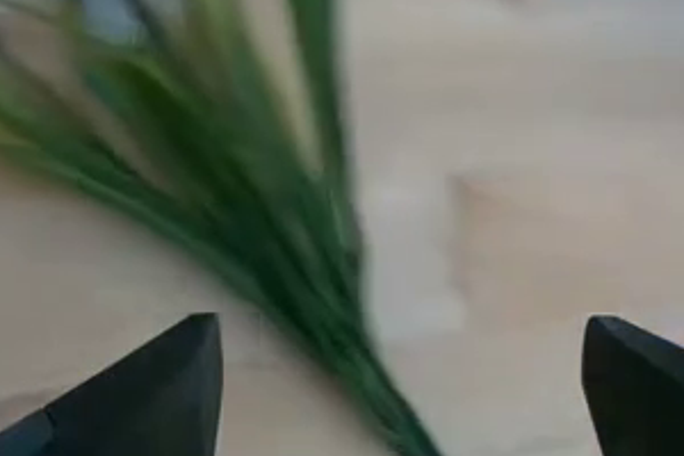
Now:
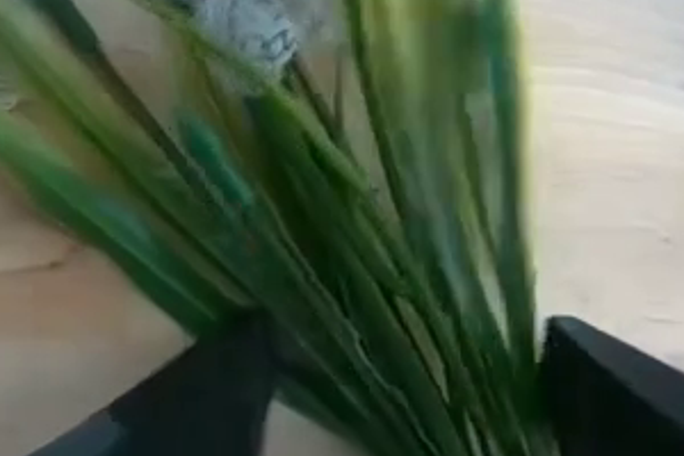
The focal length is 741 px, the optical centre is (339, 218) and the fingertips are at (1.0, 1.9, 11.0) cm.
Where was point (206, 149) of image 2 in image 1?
[109, 88]
